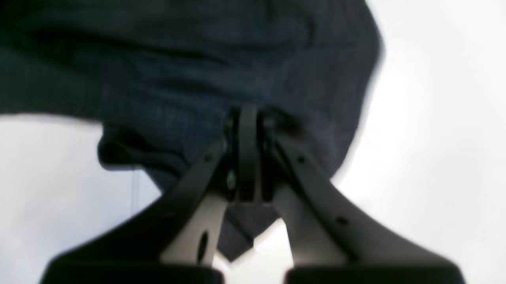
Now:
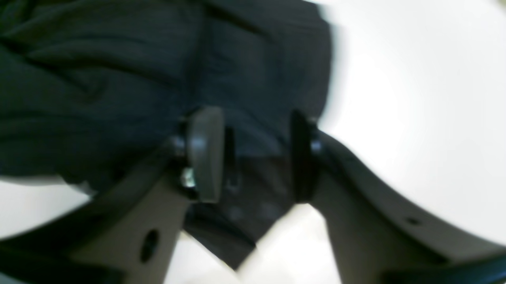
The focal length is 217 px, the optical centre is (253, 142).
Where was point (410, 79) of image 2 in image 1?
[424, 47]
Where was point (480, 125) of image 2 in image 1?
[504, 98]
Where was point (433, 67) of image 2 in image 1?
[453, 30]
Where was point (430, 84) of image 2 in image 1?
[448, 52]
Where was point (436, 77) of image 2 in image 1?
[456, 43]
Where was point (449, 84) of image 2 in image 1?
[471, 51]
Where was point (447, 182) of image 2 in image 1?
[460, 163]
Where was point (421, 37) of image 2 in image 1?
out of view
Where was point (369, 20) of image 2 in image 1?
out of view
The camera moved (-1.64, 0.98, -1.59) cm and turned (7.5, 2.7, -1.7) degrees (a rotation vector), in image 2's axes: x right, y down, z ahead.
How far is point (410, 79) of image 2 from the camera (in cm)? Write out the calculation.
In image 1: (424, 47)
Lens distortion: small
With the camera's turn undone = (424, 47) rotated by (-7.5, -2.7, 1.7) degrees = (403, 86)
Shift in x = 403 − 410 = -7 px, too small to triangulate
Estimated depth ≈ 19.7 cm
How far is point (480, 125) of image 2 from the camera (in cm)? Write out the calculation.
In image 1: (504, 98)
Lens distortion: too large to triangulate
Estimated depth ≈ 20.2 cm
